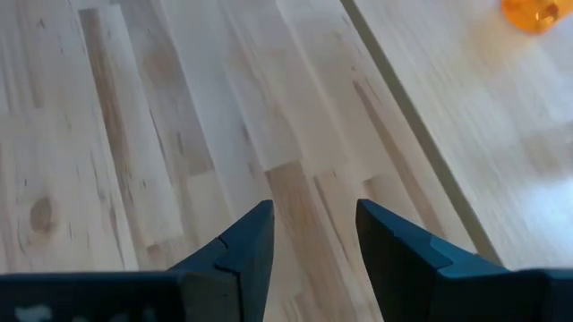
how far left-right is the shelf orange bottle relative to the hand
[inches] right 5.9
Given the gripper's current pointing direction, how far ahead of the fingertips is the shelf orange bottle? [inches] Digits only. 4.8
